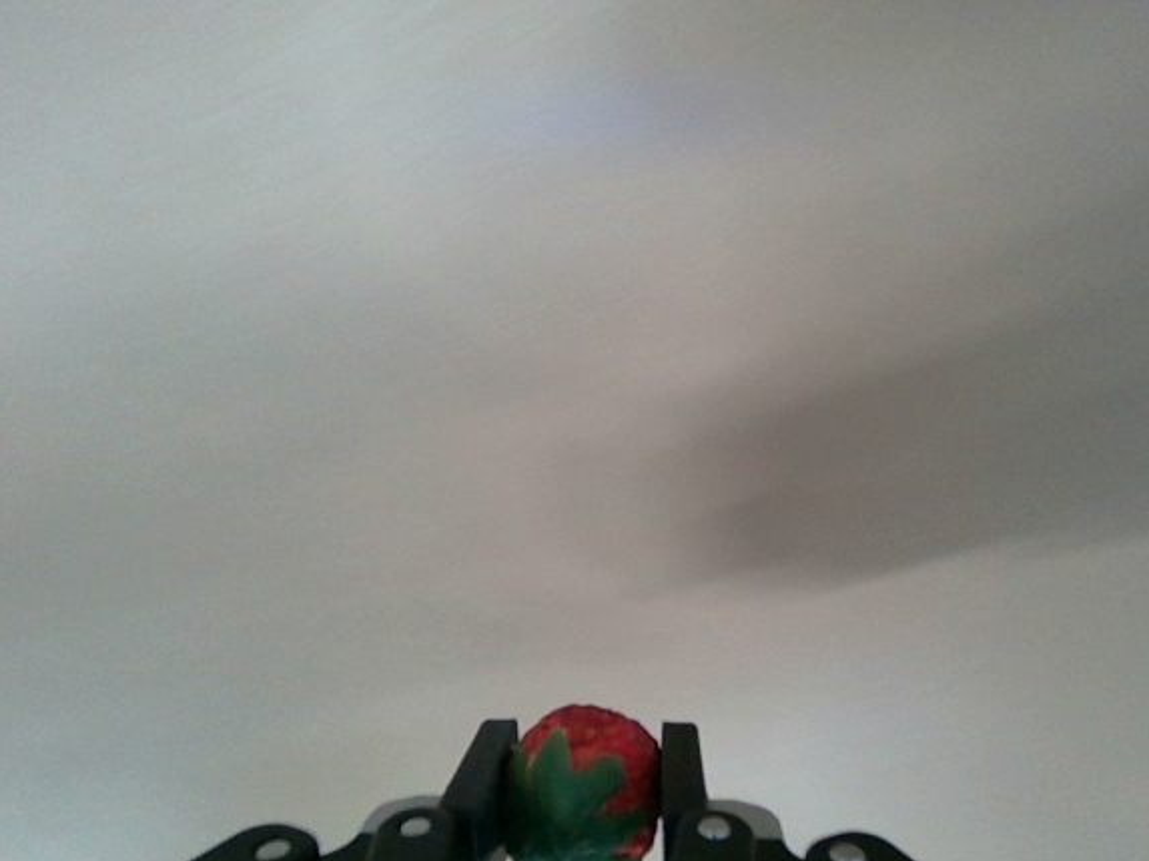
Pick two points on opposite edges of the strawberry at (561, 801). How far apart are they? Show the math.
Real size ≈ 2.7 cm
Edges: (504, 801), (658, 801)
Size in pixels = 658 - 504 = 154 px
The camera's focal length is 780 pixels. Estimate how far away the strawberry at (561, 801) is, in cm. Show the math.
Distance from the camera = focal length · real size / size in pixels = 780 · 2.7 / 154 = 13.7 cm
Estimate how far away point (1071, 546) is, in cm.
20.9
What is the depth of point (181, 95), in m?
0.171
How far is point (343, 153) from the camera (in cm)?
17.4
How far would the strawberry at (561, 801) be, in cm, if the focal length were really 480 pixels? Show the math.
Distance from the camera = focal length · real size / size in pixels = 480 · 2.7 / 154 = 8.4 cm
